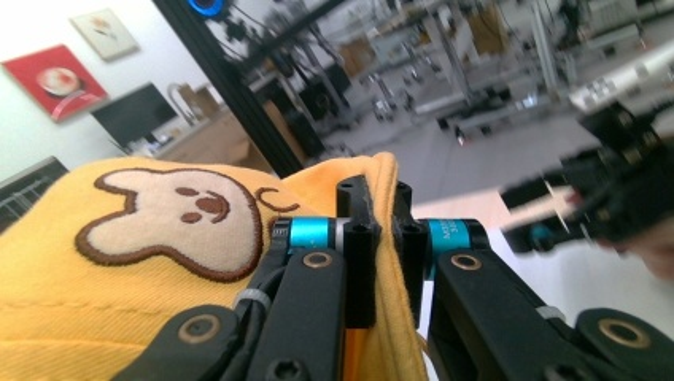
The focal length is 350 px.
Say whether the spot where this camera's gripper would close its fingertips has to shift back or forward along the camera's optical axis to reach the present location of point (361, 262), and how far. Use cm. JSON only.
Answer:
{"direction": "back", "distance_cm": 3.2}

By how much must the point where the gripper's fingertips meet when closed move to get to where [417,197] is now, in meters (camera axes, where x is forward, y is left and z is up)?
(1.714, -0.413, -0.033)

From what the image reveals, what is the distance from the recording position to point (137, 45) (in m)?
3.34

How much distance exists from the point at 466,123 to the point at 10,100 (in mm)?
3224

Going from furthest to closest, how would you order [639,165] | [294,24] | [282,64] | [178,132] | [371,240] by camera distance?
1. [282,64]
2. [178,132]
3. [294,24]
4. [639,165]
5. [371,240]

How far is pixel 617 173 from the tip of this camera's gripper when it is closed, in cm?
23.0

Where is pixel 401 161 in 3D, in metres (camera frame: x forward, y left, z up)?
(2.285, -0.423, 0.192)

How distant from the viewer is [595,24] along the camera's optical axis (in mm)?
2268

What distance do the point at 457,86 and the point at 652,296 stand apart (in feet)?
7.24

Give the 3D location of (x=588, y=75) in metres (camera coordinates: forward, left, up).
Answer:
(2.021, -1.487, 0.679)

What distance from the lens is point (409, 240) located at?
8.4cm

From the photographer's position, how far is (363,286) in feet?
0.27

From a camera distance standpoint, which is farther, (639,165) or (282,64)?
(282,64)

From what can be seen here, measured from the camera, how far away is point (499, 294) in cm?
6.2

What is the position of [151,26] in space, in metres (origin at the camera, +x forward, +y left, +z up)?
(3.504, 1.899, 1.680)

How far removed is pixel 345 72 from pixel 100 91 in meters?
2.46

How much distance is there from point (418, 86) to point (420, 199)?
198.7 centimetres

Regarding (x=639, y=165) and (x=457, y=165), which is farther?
(x=457, y=165)

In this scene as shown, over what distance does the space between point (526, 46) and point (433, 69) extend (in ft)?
3.48

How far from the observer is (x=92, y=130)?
288.3 centimetres

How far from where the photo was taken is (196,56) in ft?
4.01

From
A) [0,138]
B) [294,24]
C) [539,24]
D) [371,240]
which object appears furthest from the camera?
[0,138]

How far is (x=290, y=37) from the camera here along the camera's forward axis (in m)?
1.11

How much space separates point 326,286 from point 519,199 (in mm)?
322

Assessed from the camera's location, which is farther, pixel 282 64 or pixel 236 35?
pixel 282 64

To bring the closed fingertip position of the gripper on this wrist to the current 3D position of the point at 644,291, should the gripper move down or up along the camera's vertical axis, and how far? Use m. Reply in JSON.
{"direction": "down", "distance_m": 0.077}

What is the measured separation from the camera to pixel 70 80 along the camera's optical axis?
284.4 cm
